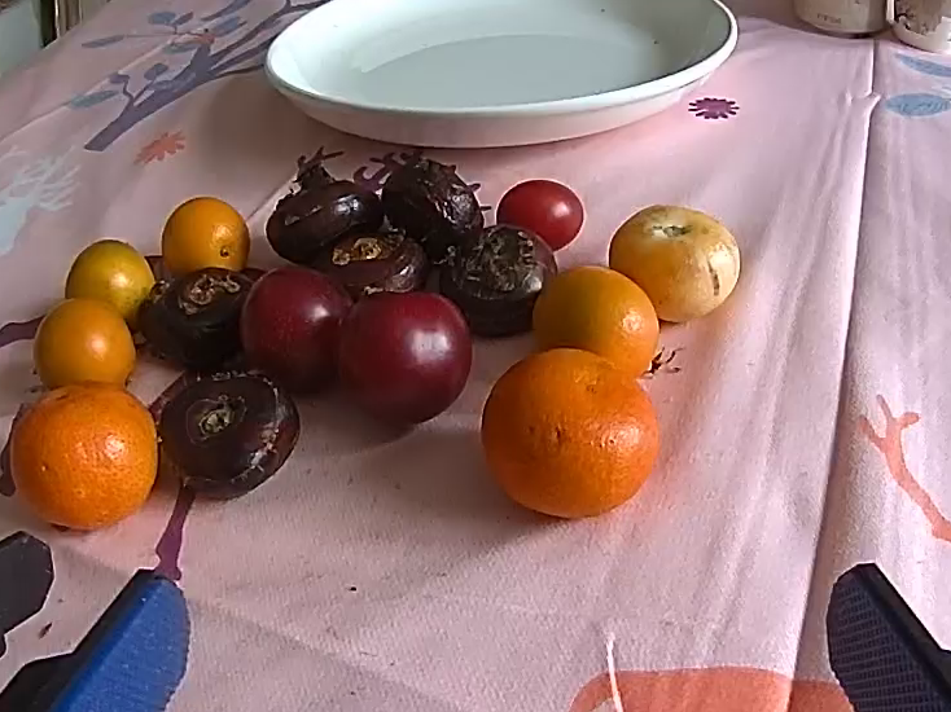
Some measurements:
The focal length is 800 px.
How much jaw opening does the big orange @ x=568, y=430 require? That'd be about 45 millimetres.
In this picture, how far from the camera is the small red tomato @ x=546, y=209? Depth: 291 millimetres.
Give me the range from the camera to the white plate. 454 millimetres, roughly.
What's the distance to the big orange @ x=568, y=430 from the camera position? 192 millimetres, roughly.
